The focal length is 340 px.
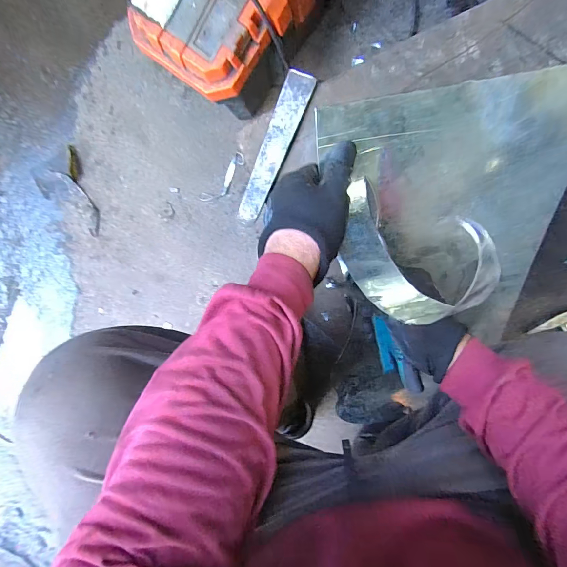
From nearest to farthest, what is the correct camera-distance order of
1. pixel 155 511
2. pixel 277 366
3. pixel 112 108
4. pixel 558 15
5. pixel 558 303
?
pixel 155 511
pixel 277 366
pixel 558 15
pixel 558 303
pixel 112 108

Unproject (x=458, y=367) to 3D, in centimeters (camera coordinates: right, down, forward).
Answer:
(16.8, 8.0, 32.1)

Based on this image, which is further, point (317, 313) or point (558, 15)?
point (317, 313)

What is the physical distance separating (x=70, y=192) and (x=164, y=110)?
0.283 metres

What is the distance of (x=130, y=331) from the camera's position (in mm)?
333

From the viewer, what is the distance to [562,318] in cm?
62.2

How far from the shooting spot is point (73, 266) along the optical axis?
0.784 metres

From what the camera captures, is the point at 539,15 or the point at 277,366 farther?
the point at 539,15

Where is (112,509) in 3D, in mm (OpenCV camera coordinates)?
(-105, 139, 205)

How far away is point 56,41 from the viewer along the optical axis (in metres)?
0.723

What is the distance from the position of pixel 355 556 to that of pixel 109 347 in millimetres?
253

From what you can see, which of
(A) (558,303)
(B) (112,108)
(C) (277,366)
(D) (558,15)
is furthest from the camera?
(B) (112,108)

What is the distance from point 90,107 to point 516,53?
77.3 cm

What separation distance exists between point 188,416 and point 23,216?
81.9cm

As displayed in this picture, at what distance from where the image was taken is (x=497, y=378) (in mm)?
296

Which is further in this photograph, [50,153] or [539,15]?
[50,153]

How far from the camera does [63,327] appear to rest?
31.37 inches

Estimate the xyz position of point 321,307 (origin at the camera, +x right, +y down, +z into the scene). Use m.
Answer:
(0.079, 0.050, 0.699)

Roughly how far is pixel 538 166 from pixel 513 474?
0.328 meters

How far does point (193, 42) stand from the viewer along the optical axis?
18.85 inches

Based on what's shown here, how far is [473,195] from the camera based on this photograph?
1.322ft

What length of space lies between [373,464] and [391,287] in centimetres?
21.0

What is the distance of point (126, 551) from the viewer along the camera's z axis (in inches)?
7.57
